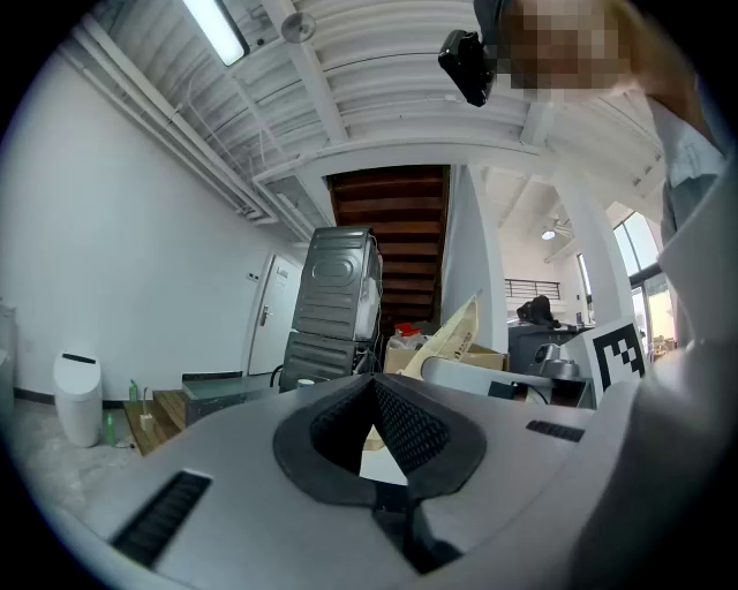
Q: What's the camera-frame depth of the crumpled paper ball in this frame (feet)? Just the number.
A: no crumpled paper ball in this image
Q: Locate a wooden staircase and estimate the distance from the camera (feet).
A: column 386, row 232, 6.5 feet
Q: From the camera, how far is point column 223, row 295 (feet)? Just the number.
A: 6.1
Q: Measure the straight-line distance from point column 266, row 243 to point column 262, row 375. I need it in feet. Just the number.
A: 7.2
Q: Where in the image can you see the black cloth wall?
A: black cloth wall not visible
